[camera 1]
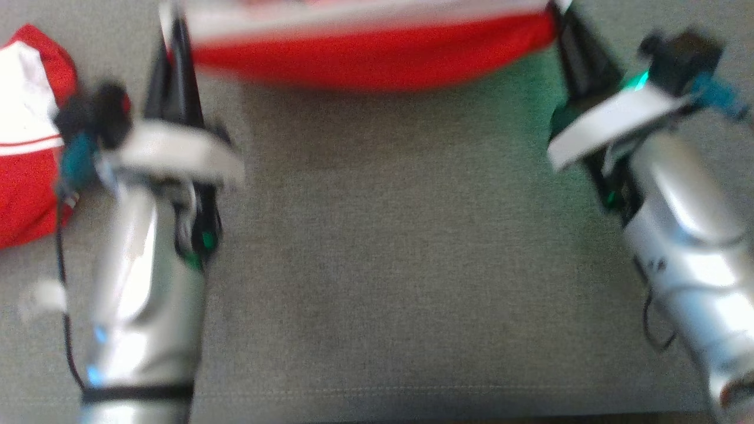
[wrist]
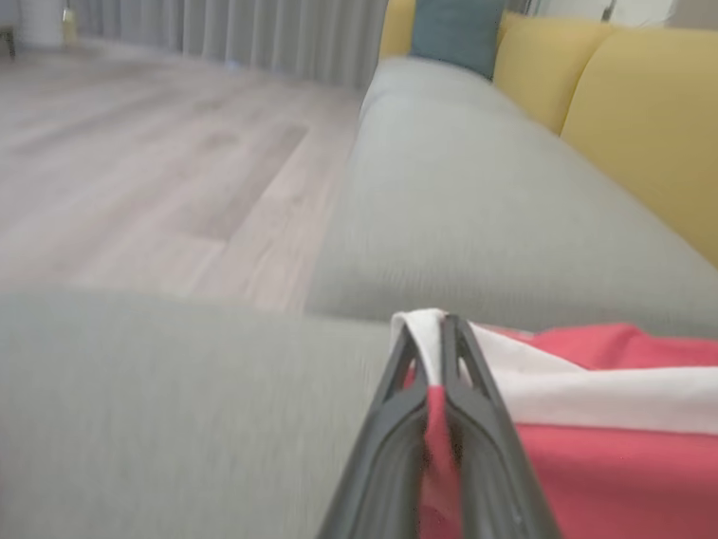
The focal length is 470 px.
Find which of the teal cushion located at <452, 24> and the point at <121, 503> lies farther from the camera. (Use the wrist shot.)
The farther one is the teal cushion located at <452, 24>.
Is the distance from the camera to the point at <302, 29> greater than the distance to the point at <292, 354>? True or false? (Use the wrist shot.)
true
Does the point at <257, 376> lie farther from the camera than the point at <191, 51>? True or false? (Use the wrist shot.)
false
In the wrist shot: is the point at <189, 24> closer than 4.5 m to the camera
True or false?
true
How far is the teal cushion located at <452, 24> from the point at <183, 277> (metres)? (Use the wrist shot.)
Best guess: 1.97 m.
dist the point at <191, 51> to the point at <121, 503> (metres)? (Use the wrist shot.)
They're about 3.68 m apart.
